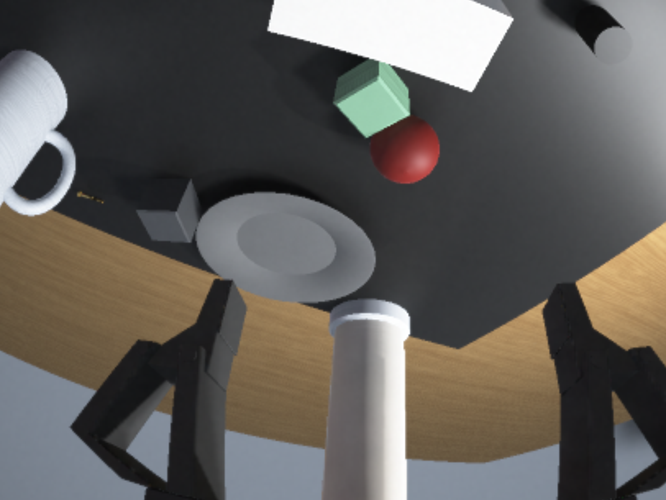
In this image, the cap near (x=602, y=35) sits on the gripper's right.
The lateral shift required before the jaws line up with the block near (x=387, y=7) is 0.4 centimeters to the left.
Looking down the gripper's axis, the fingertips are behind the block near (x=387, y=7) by 11.8 centimeters.
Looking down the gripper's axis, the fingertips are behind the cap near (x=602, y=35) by 13.1 centimeters.
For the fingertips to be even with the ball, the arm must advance 12.4 centimeters.
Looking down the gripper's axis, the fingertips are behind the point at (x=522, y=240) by 16.5 centimeters.
